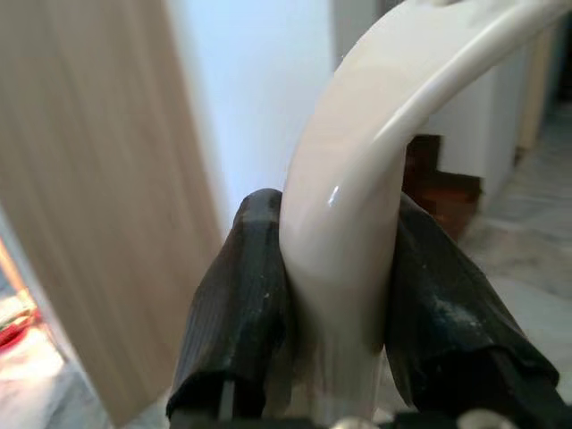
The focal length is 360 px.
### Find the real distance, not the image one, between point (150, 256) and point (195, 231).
137 mm

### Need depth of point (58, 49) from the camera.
738 mm

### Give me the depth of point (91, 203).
792 mm

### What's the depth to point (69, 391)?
1075 mm

